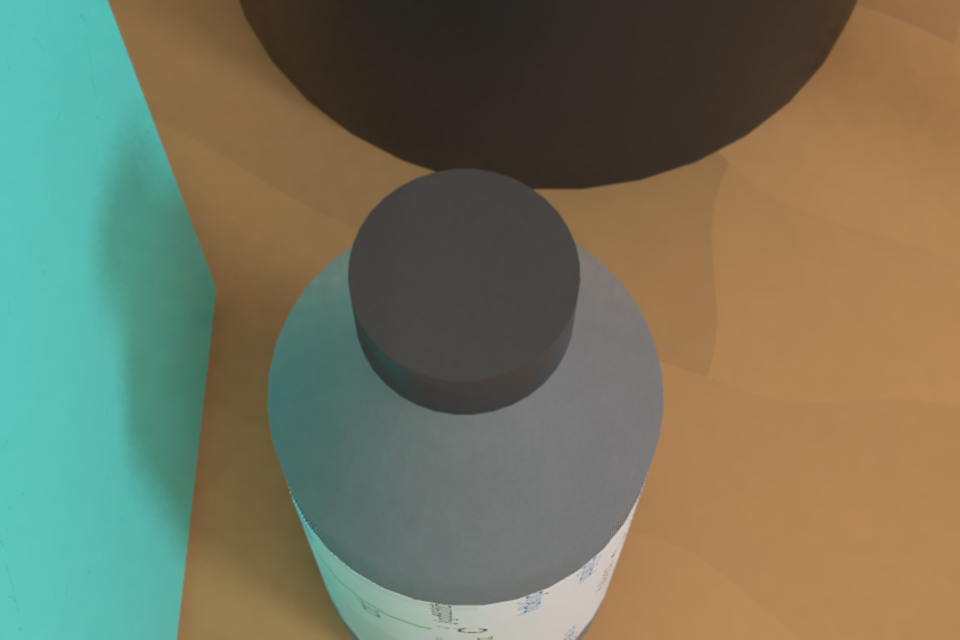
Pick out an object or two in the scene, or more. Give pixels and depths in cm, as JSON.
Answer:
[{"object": "bottle", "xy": [465, 417], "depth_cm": 21.2}]

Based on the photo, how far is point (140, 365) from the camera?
284mm

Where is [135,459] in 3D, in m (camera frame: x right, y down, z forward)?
(-0.062, 0.025, 0.283)

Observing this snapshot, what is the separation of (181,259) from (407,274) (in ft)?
0.413

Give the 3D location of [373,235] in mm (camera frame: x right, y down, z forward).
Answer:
(-14, -11, 204)

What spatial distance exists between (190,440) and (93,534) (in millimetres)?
79

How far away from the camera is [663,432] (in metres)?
0.347

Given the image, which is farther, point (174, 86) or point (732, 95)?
point (174, 86)

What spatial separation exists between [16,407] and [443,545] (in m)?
0.063

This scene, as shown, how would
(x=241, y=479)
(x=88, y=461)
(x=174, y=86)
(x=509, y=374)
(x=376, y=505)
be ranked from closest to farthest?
1. (x=509, y=374)
2. (x=376, y=505)
3. (x=88, y=461)
4. (x=241, y=479)
5. (x=174, y=86)

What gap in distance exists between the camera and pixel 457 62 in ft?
1.049

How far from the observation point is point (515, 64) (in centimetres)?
31.7

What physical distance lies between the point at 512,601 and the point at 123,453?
76 millimetres

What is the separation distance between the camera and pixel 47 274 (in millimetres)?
223

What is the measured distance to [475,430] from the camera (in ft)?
0.701

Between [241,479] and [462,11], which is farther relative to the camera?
[241,479]

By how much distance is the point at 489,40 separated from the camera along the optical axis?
310 millimetres

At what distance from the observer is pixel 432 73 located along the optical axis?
328 mm
